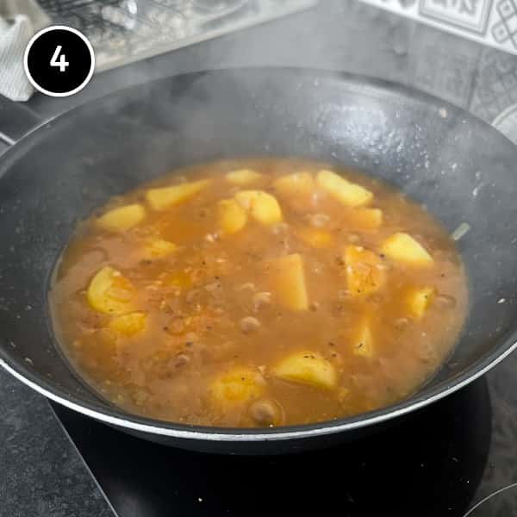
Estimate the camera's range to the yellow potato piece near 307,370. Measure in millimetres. About 537 millimetres.
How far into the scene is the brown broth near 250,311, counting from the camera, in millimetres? Estimated at 578 millimetres.
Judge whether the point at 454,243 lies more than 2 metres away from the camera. No.
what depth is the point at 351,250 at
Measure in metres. Estimated at 0.621 metres.
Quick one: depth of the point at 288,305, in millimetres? Approximately 583 millimetres.
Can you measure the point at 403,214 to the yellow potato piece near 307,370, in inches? Close to 6.6 inches.
